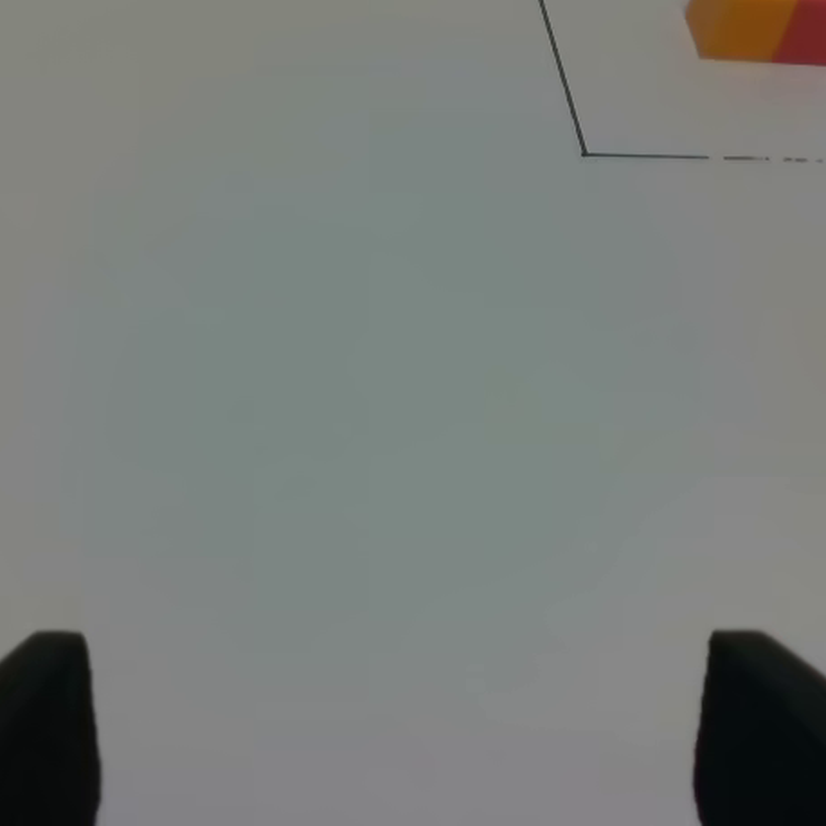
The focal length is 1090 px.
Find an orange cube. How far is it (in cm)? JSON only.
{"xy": [742, 2], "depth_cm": 56.7}
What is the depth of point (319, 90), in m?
0.54
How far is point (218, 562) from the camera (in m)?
0.38
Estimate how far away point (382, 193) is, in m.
0.50
